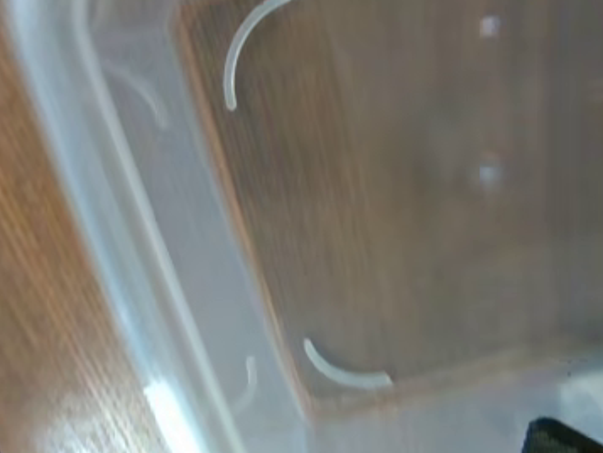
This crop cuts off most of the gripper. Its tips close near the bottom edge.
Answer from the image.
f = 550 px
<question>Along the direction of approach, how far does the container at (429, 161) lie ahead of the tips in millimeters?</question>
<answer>111 millimetres</answer>
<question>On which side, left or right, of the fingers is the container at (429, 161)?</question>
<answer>Right</answer>
